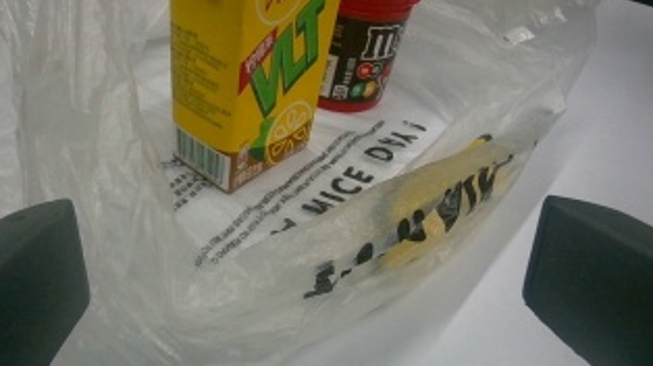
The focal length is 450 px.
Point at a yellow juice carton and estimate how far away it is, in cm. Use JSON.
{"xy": [252, 25], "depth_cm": 16.8}
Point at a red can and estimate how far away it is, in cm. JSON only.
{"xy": [379, 1], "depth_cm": 23.4}
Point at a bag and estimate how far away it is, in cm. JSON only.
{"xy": [231, 275], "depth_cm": 14.7}
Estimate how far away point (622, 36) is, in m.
0.443
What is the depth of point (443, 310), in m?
0.189
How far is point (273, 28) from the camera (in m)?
0.177
